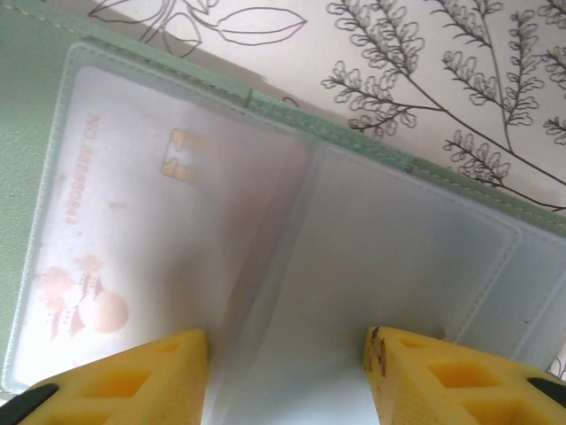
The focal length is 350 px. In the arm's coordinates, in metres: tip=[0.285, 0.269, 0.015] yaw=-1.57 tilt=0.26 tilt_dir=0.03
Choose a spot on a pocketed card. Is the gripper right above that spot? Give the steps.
Pocketed card: pixel (133, 230)
Where the gripper would land: (289, 343)
Gap right in the image: about -0.039 m
Gap up in the image: about 0.033 m
Image right, in the arm's axes = (cos(yaw), sin(yaw)) = (cos(-1.57), sin(-1.57)) = (0.001, -1.000)
Image up, in the arm's axes = (-sin(yaw), cos(yaw)) = (1.000, 0.001)
Move = gap right * image right + gap up * image up = -0.039 * (0.001, -1.000) + 0.033 * (1.000, 0.001) = (0.033, 0.039) m
New position = tip + move = (0.285, 0.269) + (0.033, 0.039) = (0.318, 0.308) m
Length of the move = sqrt(0.033^2 + 0.039^2) = 0.051 m
Lined up (within 0.02 m)? 0.051 >= 0.02, so no
